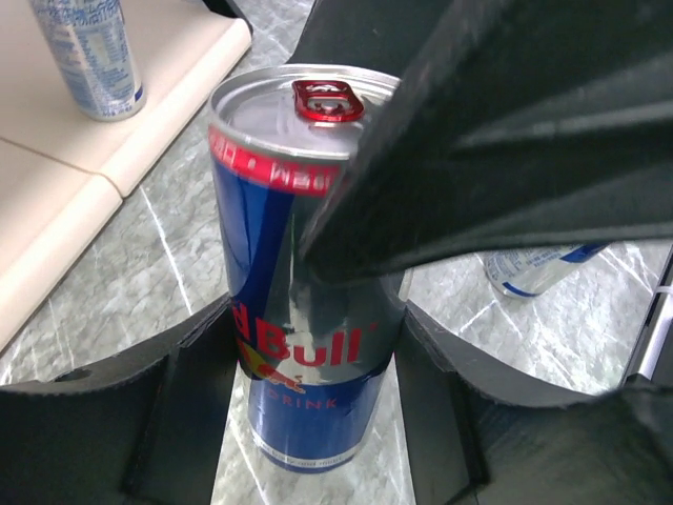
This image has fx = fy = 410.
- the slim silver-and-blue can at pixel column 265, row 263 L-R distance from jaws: 9 millimeters to the left
